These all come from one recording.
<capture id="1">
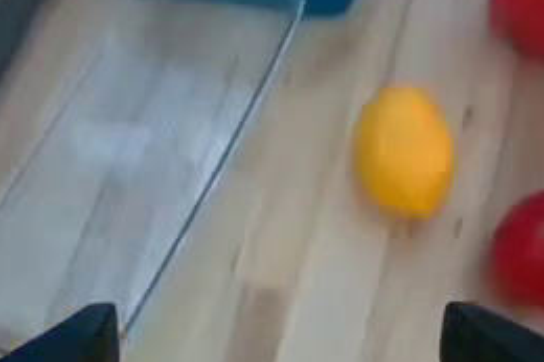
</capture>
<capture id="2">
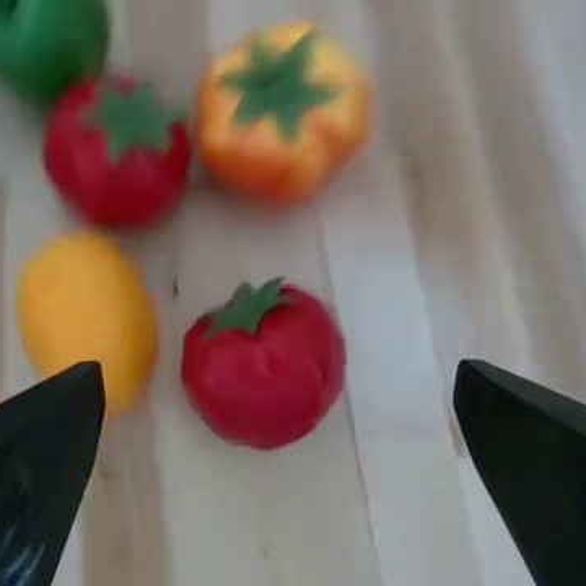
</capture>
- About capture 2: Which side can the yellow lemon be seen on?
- left
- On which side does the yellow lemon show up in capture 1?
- right
